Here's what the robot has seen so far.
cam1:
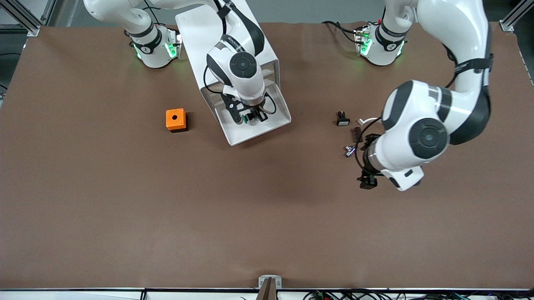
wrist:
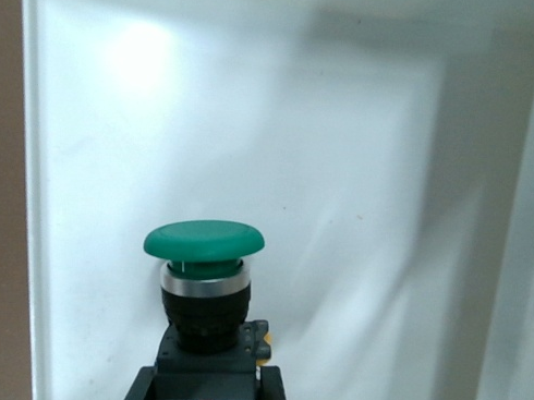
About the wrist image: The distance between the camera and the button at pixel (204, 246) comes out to 140 mm.
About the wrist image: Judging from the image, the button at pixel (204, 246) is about 40 mm long.
